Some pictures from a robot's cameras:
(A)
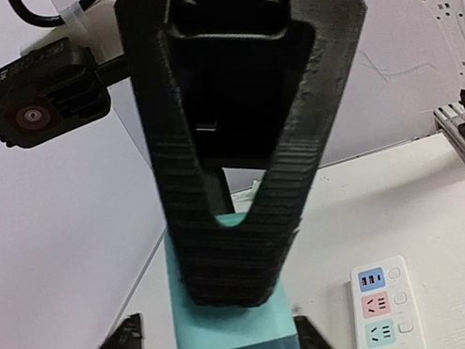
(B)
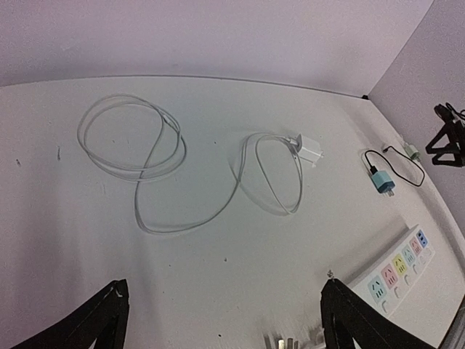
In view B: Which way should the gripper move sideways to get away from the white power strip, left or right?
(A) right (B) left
(B) left

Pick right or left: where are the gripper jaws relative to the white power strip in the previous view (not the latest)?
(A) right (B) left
(B) left

